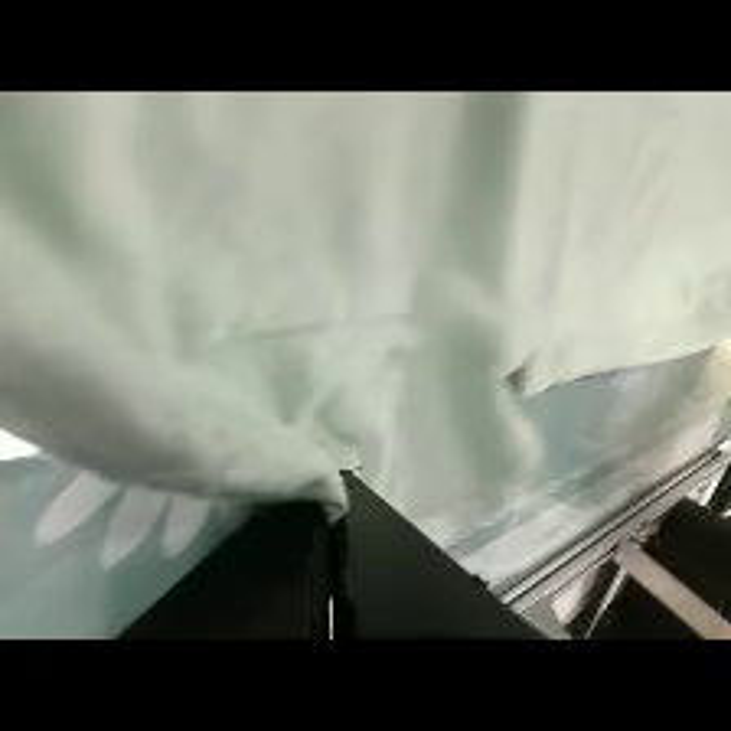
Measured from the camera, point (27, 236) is 13.6 cm away.
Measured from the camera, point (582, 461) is 44.4 cm away.
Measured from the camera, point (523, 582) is 46.2 cm away.
